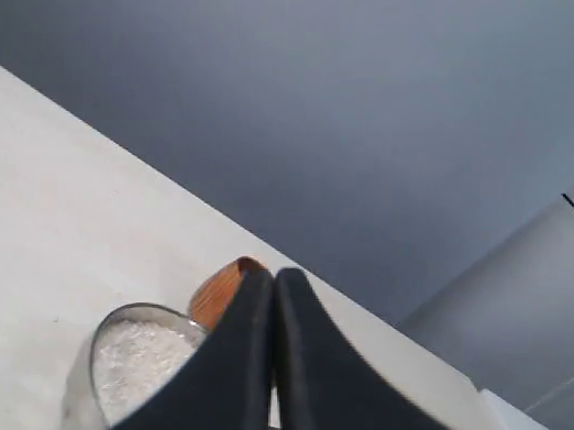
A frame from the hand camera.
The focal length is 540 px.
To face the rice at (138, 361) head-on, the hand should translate 9 cm left and 18 cm down.
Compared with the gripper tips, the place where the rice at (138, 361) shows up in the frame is lower.
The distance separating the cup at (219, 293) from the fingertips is 39 cm.
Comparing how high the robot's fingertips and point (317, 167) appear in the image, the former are lower.
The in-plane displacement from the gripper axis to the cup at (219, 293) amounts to 4 cm left and 21 cm down.
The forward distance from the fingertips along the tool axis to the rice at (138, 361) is 20 cm.
